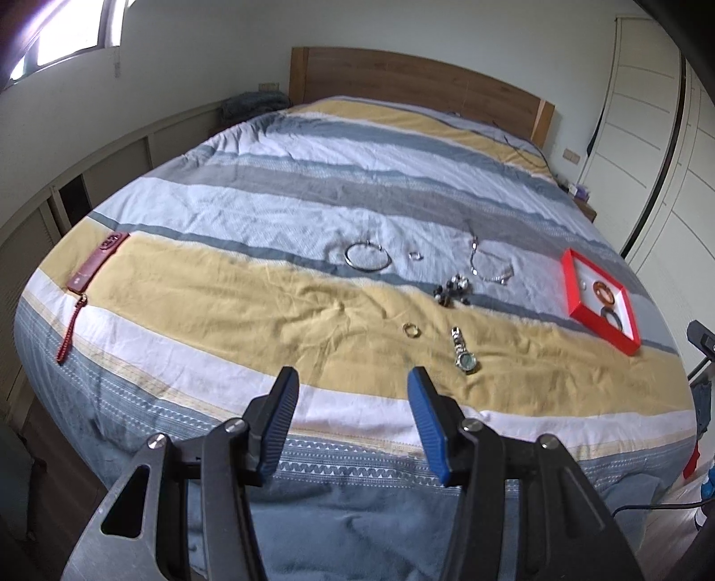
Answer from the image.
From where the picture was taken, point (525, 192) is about 824 millimeters away.
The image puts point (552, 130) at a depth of 1340 millimeters.
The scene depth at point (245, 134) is 853 millimeters.
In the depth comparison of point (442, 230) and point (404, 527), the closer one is point (404, 527).
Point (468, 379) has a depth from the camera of 287 millimeters.
